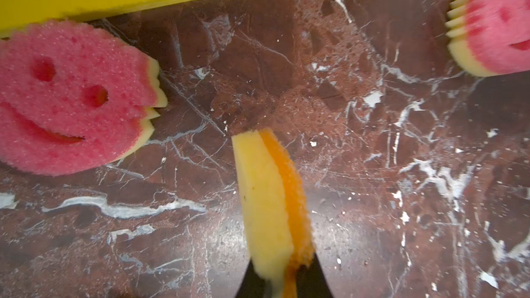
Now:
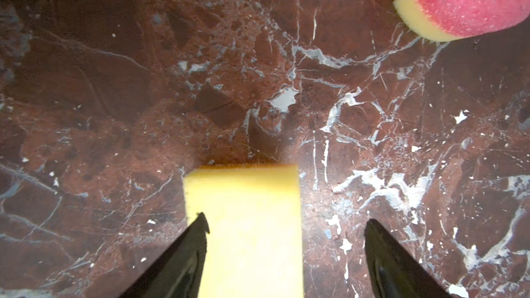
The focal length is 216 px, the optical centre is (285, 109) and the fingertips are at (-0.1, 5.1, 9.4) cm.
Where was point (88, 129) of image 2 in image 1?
[252, 96]
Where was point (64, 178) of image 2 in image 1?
[231, 126]
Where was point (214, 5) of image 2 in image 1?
[338, 31]
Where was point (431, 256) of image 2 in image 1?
[467, 242]
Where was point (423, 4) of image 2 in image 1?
[472, 49]
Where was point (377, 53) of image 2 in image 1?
[435, 77]
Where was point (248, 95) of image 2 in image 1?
[351, 91]
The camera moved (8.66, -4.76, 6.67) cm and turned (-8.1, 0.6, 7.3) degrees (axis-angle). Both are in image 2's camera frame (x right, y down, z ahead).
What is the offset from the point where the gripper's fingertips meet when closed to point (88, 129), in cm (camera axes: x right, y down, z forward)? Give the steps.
Same point in image 1: (252, 96)
Lens distortion: small
Corrected for the turn = (252, 96) rotated by (8.1, -0.6, -7.3) degrees = (246, 69)
Parallax in x = 246 - 88 = 158 px
Pixels from centre = 246 - 285 = -39 px
Depth = (focal length * move right - pixels from centre * move ahead) / parallax = (216 * 8.66 - (-39) * 6.67) / 158 = (1870.56 - (-260.13)) / 158 = 2130.69 / 158 = 13.5 cm
Right of the camera = (x - centre x) * depth / focal length = (88 - 285) * 13.5 / 216 = -12.3 cm
Down from the camera = (y - centre y) * depth / focal length = (129 - 109) * 13.5 / 216 = 1.2 cm
Offset = (right, down, depth) - fingertips = (-12.3, 1.2, 13.5) - (-0.1, 5.1, 9.4) = (-12.2, -3.9, 4.1) cm
Is that point where the fingertips would close? no
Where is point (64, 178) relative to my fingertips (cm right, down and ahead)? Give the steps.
Same point in image 1: (231, 126)
Lens distortion: small
Corrected for the turn = (231, 126) rotated by (8.1, -0.6, -7.3) degrees = (229, 102)
Parallax in x = 229 - 64 = 165 px
Pixels from centre = 229 - 285 = -56 px
Depth = (focal length * move right - pixels from centre * move ahead) / parallax = (216 * 8.66 - (-56) * 6.67) / 165 = (1870.56 - (-373.52)) / 165 = 2244.08 / 165 = 13.6 cm
Right of the camera ~ -14.0 cm
Down from the camera ~ 4.1 cm
Offset = (right, down, depth) - fingertips = (-14.0, 4.1, 13.6) - (-0.1, 5.1, 9.4) = (-13.9, -1.0, 4.2) cm
Is that point where the fingertips would close? no
